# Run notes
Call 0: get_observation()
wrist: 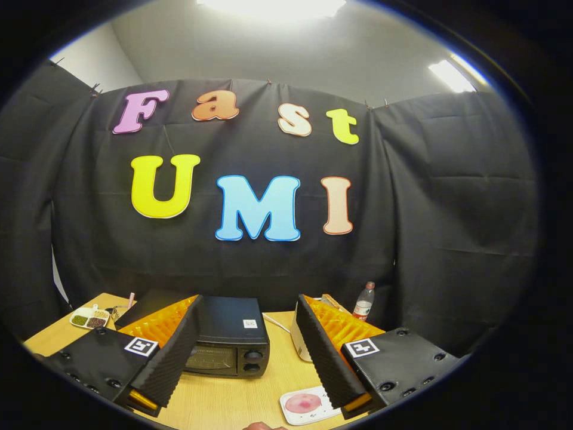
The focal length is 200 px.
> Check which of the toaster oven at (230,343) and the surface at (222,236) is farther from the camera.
the surface at (222,236)
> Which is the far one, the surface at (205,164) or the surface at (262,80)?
the surface at (262,80)
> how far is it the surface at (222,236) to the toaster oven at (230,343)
55 centimetres
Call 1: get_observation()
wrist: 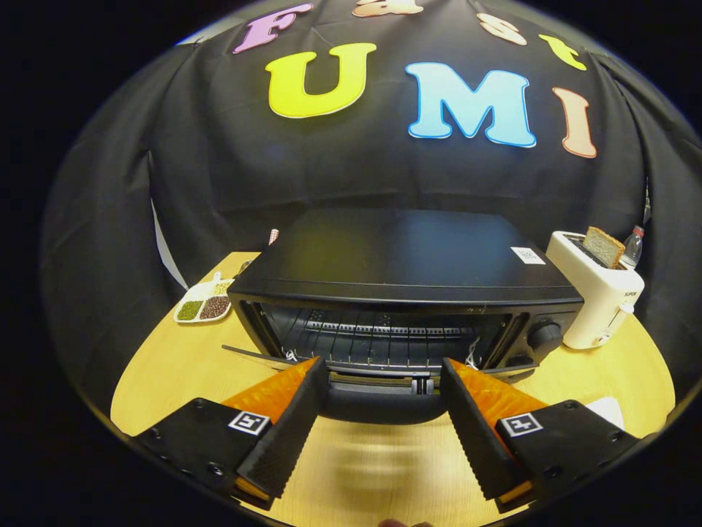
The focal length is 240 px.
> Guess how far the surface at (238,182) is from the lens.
66 centimetres
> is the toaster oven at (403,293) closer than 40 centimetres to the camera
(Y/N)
Y
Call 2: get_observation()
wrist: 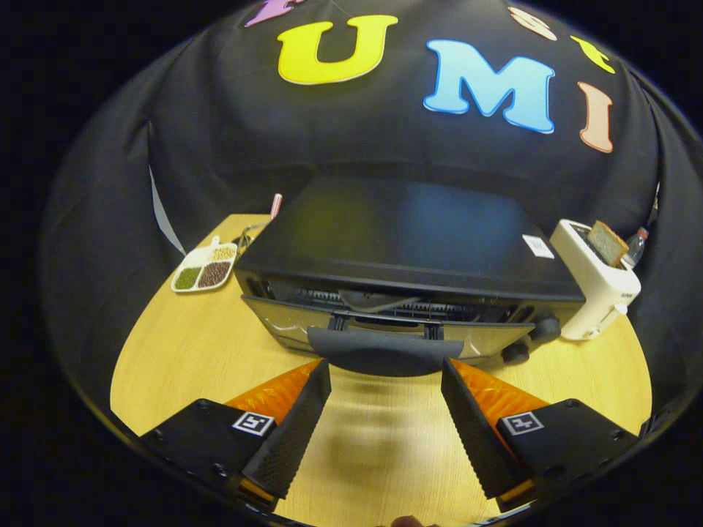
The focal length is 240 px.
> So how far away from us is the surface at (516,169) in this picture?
53 centimetres
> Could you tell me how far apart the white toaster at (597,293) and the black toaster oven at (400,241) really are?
34 centimetres
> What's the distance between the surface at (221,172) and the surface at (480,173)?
83 centimetres
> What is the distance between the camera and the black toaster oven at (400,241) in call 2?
22 centimetres
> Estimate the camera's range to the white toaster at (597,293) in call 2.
22 centimetres
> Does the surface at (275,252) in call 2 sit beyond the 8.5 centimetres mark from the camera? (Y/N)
Y
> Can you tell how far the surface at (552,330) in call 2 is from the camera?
16 centimetres
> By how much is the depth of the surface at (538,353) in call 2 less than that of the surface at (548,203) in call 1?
25 centimetres
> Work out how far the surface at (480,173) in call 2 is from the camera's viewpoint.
57 centimetres
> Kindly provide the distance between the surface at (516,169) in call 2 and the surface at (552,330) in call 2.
61 centimetres
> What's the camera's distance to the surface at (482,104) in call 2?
43 centimetres
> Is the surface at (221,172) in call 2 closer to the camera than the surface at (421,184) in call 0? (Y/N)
Y
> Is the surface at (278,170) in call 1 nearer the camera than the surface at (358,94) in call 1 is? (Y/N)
N
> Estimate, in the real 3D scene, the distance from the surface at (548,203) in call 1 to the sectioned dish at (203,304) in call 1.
100 centimetres
